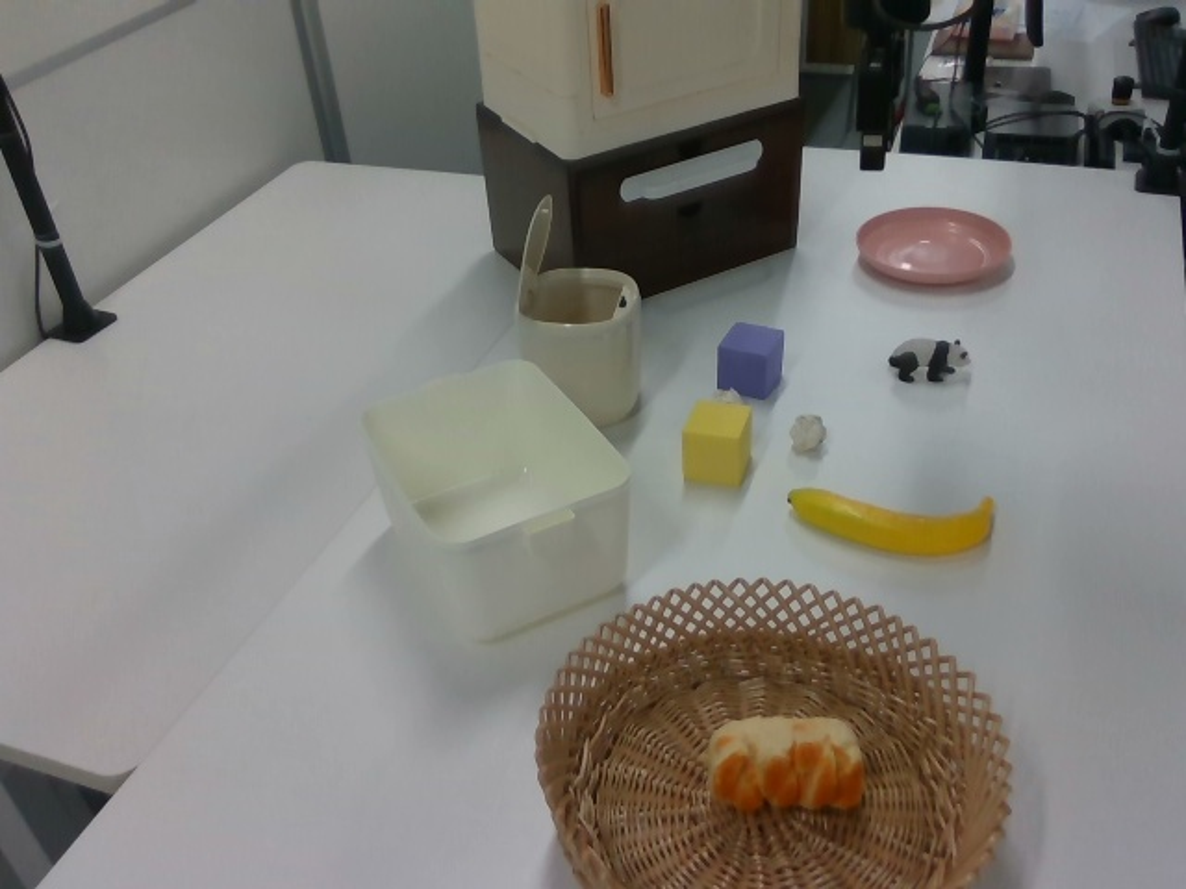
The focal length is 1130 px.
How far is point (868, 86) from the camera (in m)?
0.941
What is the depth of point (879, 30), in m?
0.940
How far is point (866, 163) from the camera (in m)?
1.004
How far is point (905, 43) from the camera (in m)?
0.984
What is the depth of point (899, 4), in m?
0.926
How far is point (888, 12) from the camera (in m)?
0.930
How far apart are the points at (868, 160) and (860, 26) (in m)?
0.114
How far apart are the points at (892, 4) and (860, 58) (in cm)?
5.8
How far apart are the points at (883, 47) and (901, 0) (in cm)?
3.9
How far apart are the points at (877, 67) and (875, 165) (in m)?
0.097
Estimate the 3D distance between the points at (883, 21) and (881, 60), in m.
0.031
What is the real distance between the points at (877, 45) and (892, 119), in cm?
11.6
